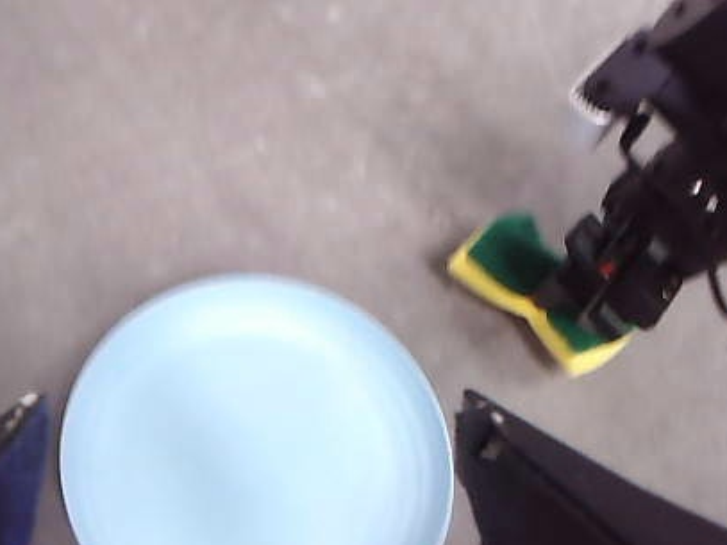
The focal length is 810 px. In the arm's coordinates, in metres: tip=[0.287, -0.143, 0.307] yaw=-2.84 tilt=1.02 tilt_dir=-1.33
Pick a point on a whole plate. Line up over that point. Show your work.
Whole plate: pixel (258, 467)
Spot straight below the gripper: below the image
Gap right in the image ≈ 0.030 m
Gap up in the image ≈ 0.117 m
Image right, in the arm's axes = (cos(yaw), sin(yaw)) = (cos(-2.84), sin(-2.84)) = (-0.955, -0.297)
Image up, in the arm's axes = (-sin(yaw), cos(yaw)) = (0.297, -0.955)
Move = gap right × image right + gap up × image up = 0.030 × (-0.955, -0.297) + 0.117 × (0.297, -0.955) = (0.006, -0.121) m
Target = tip + move = (0.287, -0.143) + (0.006, -0.121) = (0.293, -0.264) m
Distance to move = √(0.006² + (-0.121)²) = 0.121 m
Lined up to begin with (within 0.02 m)? 0.121 ≥ 0.02, so no
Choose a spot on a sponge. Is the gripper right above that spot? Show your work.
Sponge: pixel (522, 274)
Spot straight below the gripper: below the image
Gap right in the image ≈ 0.190 m
Gap up in the image ≈ 0.235 m
Image right, in the arm's axes = (cos(yaw), sin(yaw)) = (cos(-2.84), sin(-2.84)) = (-0.955, -0.297)
Image up, in the arm's axes = (-sin(yaw), cos(yaw)) = (0.297, -0.955)
Move = gap right × image right + gap up × image up = 0.190 × (-0.955, -0.297) + 0.235 × (0.297, -0.955) = (-0.112, -0.281) m
Target = tip + move = (0.287, -0.143) + (-0.112, -0.281) = (0.175, -0.424) m
Distance to move = √((-0.112)² + (-0.281)²) = 0.302 m
Lined up (within 0.02 m)? 0.302 ≥ 0.02, so no
